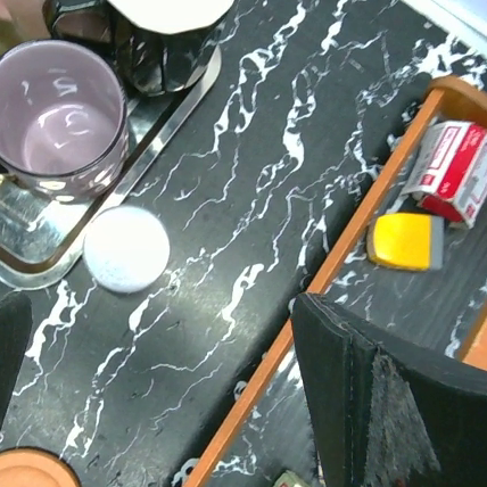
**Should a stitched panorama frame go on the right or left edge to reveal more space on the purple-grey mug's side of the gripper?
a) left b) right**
a) left

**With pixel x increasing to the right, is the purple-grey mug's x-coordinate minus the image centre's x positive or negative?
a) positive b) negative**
b) negative

